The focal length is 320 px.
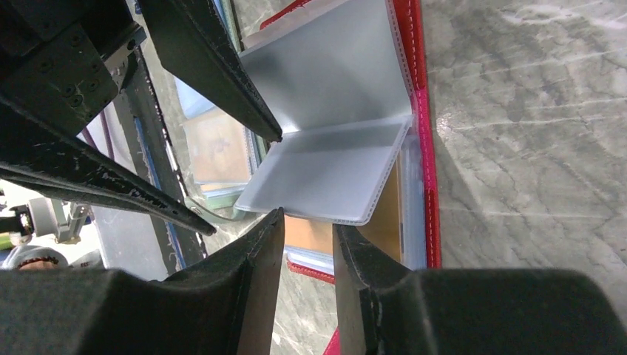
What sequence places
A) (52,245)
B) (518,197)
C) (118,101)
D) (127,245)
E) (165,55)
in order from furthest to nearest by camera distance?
(52,245)
(127,245)
(118,101)
(165,55)
(518,197)

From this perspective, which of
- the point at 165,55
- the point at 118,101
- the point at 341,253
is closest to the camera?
the point at 341,253

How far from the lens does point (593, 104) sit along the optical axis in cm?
10.0

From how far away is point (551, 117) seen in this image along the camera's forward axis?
4.22 inches

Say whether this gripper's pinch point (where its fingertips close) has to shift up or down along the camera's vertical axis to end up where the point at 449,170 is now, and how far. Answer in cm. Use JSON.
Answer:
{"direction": "up", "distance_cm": 2.1}

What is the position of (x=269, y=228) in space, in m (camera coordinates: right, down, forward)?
(-0.018, 0.019, 0.114)

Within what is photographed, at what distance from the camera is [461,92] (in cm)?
12.6

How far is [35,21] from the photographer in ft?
0.354

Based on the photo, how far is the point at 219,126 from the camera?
0.241m

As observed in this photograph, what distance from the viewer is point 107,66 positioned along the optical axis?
0.153 m

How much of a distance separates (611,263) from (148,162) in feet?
1.344

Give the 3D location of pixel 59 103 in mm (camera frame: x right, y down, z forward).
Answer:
(-108, -30, 131)

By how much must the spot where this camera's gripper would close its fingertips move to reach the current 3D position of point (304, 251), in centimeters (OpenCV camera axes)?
(-0.3, 2.7, 4.7)

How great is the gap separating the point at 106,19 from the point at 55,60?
0.043 m

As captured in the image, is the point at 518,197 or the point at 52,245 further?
the point at 52,245

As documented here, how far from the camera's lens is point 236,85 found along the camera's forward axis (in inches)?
5.75

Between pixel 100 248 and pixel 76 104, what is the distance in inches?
27.86

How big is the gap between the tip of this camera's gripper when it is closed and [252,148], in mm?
88

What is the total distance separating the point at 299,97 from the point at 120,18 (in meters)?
0.095

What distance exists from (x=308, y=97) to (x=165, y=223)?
0.928 ft

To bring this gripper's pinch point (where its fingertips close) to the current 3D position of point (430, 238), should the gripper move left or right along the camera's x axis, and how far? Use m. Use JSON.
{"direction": "right", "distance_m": 0.056}

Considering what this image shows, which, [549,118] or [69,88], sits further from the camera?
[69,88]

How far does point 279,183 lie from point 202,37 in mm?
74

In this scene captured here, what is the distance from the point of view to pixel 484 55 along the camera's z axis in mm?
118

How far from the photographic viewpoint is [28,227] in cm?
87.1

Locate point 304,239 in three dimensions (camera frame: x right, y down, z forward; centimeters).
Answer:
(-0.9, 3.7, 18.7)

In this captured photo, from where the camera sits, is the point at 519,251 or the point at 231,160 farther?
the point at 231,160
